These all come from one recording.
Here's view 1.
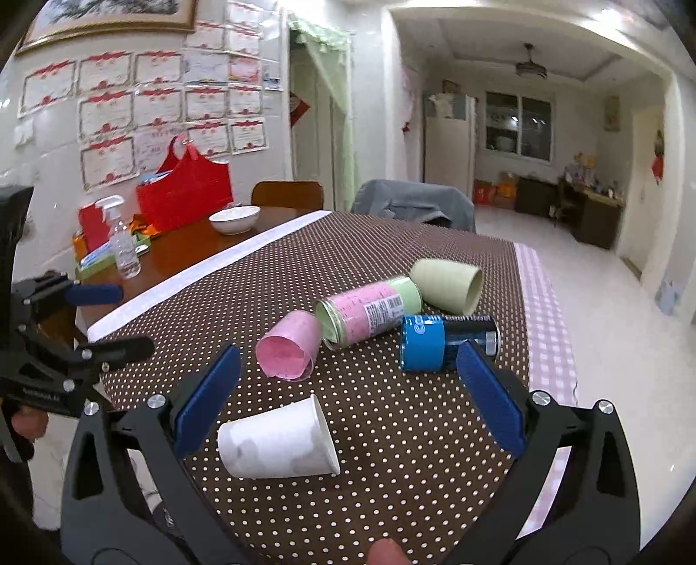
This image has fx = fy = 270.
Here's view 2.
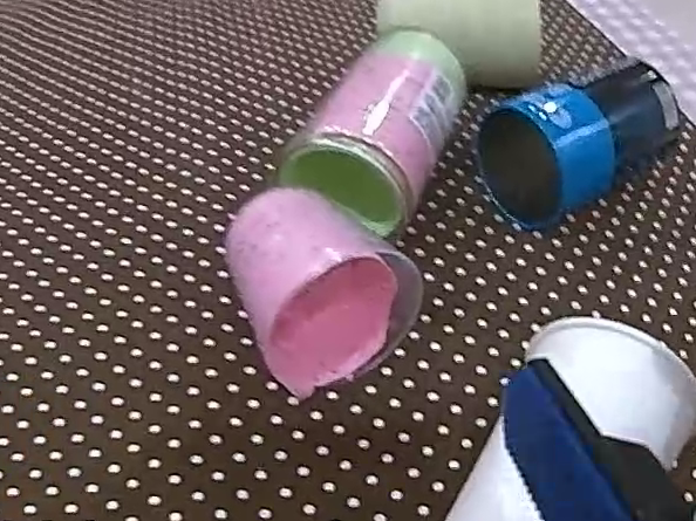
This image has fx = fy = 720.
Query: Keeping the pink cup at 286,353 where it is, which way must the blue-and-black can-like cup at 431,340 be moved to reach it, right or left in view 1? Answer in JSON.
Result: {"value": "left"}
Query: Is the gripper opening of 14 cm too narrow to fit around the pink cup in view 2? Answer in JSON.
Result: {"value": false}
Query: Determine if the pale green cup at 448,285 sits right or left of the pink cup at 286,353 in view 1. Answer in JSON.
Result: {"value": "right"}
